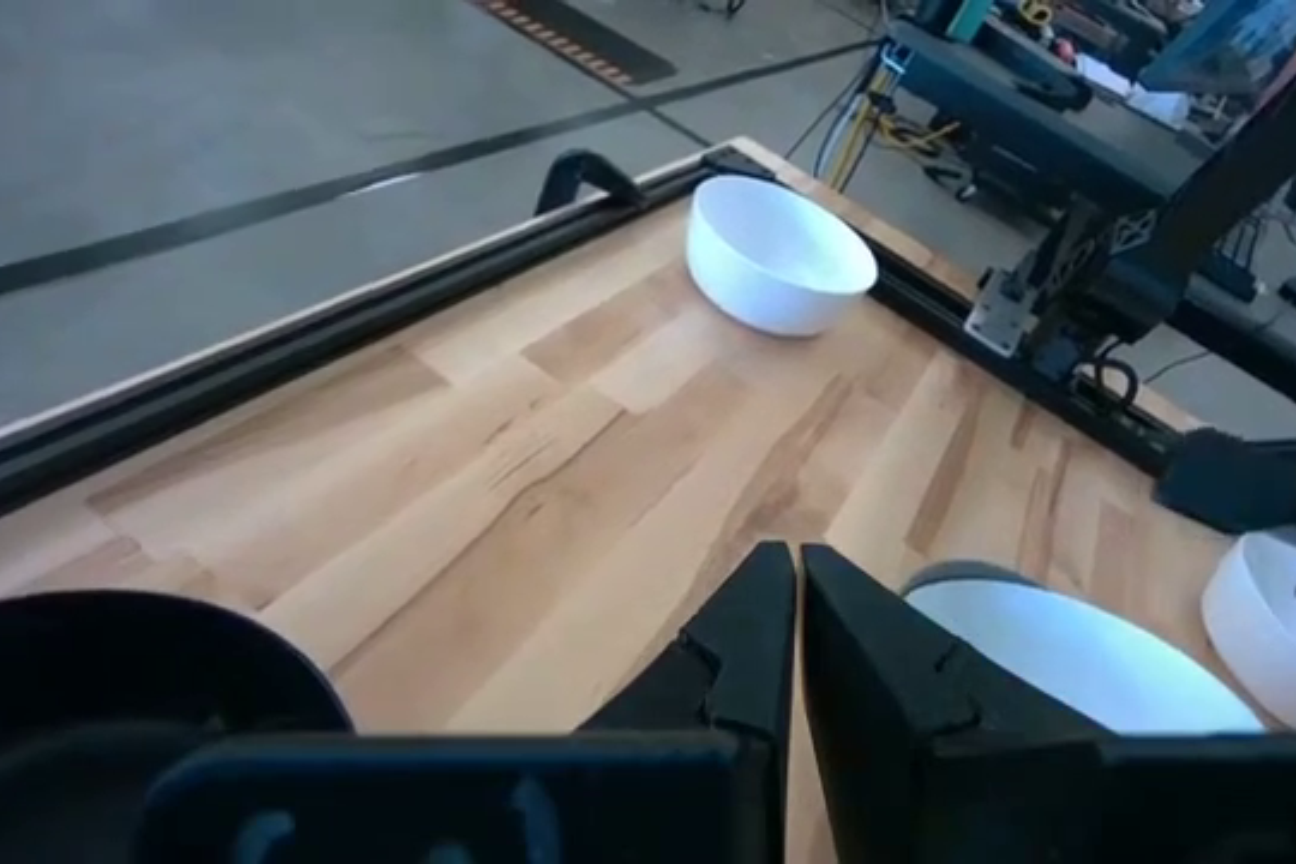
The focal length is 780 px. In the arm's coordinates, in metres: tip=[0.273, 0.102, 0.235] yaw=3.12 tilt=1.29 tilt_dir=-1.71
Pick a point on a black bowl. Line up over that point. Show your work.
Black bowl: at (116, 661)
Where the gripper would land: below the picture
Offset right in the picture ≈ -0.146 m
Offset up in the picture ≈ 0.079 m
Picture right, in the arm's axes = (cos(yaw), sin(yaw)) = (cos(3.12), sin(3.12)) = (-1.000, 0.022)
Picture up, in the arm's axes = (-sin(yaw), cos(yaw)) = (-0.022, -1.000)
Move = offset right * picture right + offset up * picture up = -0.146 * (-1.000, 0.022) + 0.079 * (-0.022, -1.000) = (0.144, -0.082) m
Target = tip + move = (0.273, 0.102) + (0.144, -0.082) = (0.417, 0.020) m
Distance to move = sqrt(0.144^2 + (-0.082)^2) = 0.166 m
Lined up already (within 0.02 m)? 0.166 >= 0.02, so no
